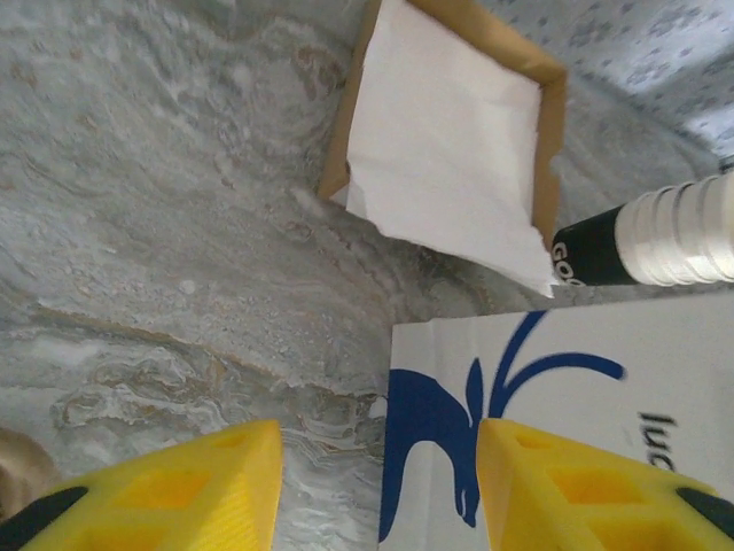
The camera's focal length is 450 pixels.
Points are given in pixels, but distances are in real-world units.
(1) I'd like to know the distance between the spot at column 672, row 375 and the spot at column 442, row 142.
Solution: 11.1 inches
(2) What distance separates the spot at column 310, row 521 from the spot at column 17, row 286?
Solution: 9.9 inches
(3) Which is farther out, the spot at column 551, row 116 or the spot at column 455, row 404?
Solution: the spot at column 551, row 116
